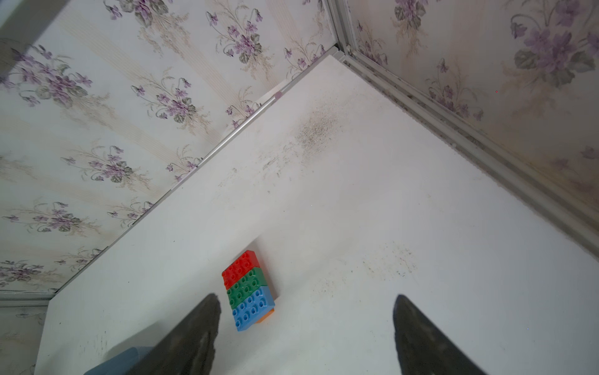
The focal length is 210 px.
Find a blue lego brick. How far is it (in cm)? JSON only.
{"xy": [256, 305], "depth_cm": 32.1}
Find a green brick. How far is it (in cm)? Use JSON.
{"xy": [252, 280], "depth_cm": 33.6}
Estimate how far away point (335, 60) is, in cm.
52.1
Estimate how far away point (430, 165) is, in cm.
32.8
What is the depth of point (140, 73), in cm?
44.9
